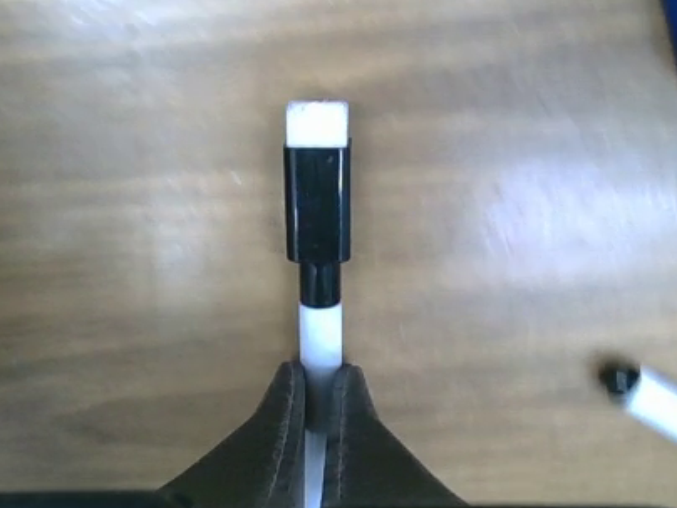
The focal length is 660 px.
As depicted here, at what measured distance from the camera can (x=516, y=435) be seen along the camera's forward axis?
0.160 metres

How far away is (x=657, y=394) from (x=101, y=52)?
14.3 cm

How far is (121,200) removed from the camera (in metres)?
0.138

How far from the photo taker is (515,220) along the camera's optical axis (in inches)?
5.64

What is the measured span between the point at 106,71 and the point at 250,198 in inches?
1.45

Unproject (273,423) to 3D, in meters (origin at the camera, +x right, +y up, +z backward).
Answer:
(-0.010, -0.027, -0.105)

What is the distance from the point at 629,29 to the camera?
0.132 m

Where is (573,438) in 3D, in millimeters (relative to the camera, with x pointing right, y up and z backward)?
(60, -47, -161)

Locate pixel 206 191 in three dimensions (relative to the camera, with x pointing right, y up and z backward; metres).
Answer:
(-0.027, 0.013, -0.138)

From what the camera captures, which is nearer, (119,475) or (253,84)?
(253,84)

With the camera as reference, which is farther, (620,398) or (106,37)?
(620,398)

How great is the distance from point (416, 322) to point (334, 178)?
0.043 m

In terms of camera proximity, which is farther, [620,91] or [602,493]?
[602,493]

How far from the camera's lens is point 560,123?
0.137 metres

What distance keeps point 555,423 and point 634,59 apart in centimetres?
8.6

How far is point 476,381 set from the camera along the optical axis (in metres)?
0.155

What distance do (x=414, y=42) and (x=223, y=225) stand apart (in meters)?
0.054

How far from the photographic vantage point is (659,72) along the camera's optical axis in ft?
0.443

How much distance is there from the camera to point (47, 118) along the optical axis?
0.132m

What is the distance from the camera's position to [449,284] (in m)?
0.147

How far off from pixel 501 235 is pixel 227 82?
0.066 m
